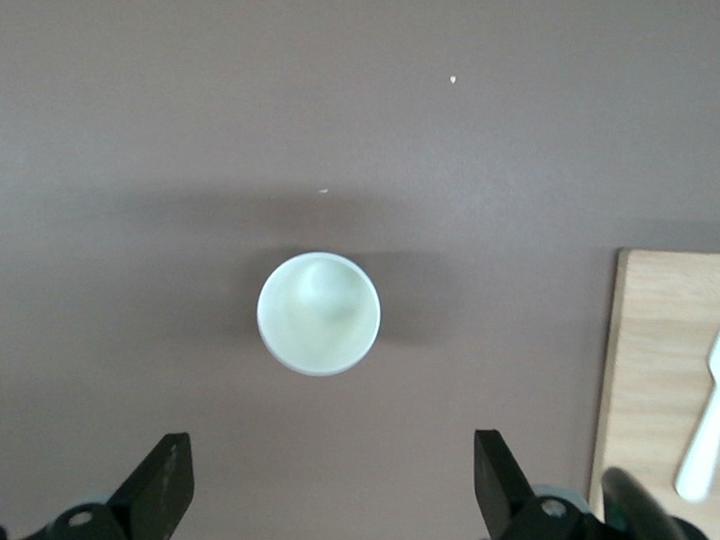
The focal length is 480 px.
Looking at this photo, what's the depth of the point at <152, 109> in cm?
36.5 cm
Checking: how far is the white knife at pixel <718, 412> from my camera right now in cm?
35.4 cm
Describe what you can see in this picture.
A round white container sits on a plain grey-brown surface, with a light wooden board and a white-handled utensil at the right and black gripper fingers at the bottom.
So how far away from us is the point at <549, 433> in this picture in cm?
38.0 cm
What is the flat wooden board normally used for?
It is normally used as a surface for cutting food.
Could you estimate how far the point at <215, 99> is from the camera in cm?
36.1 cm
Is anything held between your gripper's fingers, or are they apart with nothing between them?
The fingers are apart and aren't holding anything.
